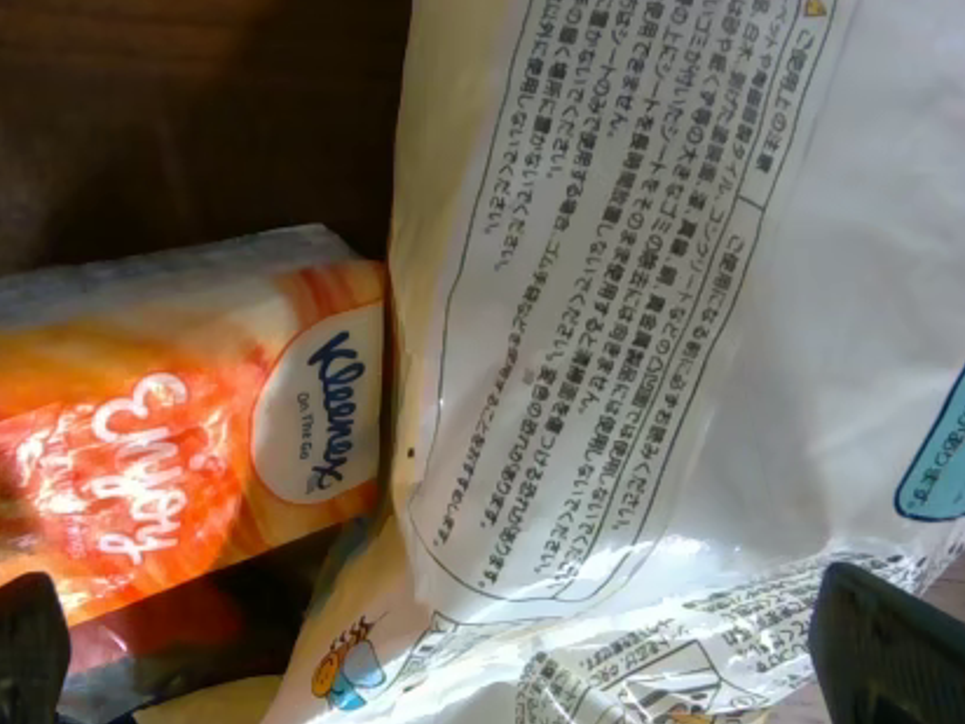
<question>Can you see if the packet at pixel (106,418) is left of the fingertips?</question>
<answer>Yes</answer>
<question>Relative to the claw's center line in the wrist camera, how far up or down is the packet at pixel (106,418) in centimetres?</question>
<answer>1.8 cm up</answer>
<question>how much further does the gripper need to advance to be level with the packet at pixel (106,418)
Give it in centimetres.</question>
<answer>1.6 cm</answer>
